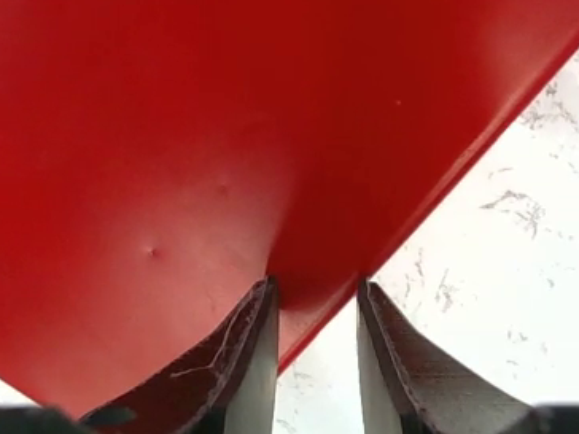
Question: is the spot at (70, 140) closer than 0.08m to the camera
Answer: no

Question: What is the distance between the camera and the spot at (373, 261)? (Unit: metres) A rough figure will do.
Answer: around 0.15m

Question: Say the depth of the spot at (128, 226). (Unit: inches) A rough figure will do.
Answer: around 6in

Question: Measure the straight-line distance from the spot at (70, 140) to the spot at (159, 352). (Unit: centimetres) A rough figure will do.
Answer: around 6cm

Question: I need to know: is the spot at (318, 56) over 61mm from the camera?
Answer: yes

